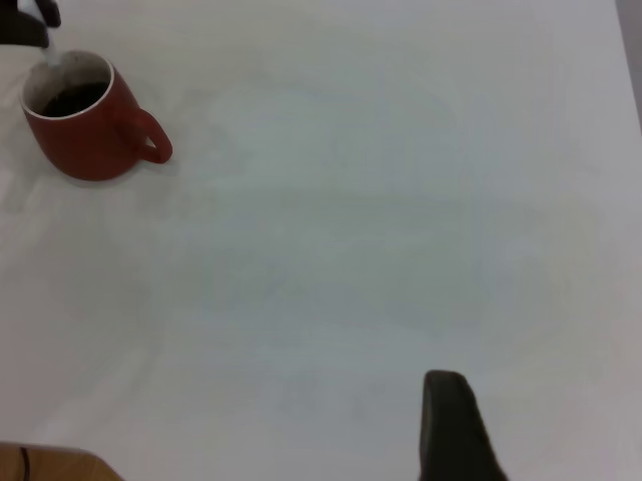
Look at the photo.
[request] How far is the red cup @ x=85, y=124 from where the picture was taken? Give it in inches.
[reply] 20.1 inches
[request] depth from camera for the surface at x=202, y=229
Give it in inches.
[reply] 21.7 inches
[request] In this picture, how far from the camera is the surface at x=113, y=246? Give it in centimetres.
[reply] 54.6 centimetres
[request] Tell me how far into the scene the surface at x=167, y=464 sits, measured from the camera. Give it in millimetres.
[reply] 457 millimetres
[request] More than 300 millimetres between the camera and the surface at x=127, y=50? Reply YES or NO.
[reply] YES
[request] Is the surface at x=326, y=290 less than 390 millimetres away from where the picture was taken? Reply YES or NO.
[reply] NO
